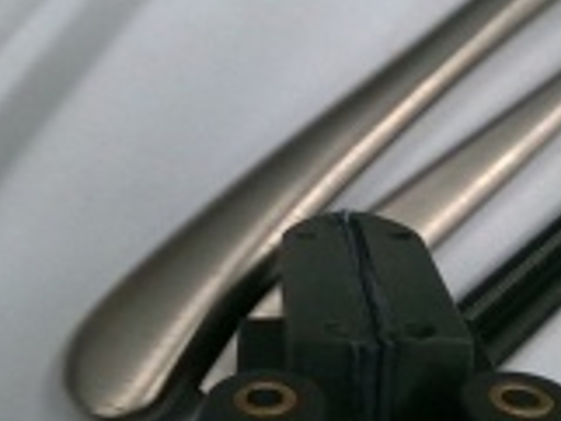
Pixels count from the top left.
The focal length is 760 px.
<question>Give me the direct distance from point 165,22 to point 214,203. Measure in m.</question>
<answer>roughly 0.040 meters</answer>
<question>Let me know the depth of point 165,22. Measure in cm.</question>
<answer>roughly 13.7 centimeters</answer>
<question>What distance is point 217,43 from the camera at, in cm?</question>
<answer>roughly 13.6 centimeters</answer>
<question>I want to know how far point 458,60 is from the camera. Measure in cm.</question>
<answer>roughly 13.3 centimeters</answer>
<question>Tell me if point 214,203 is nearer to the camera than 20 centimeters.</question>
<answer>yes</answer>
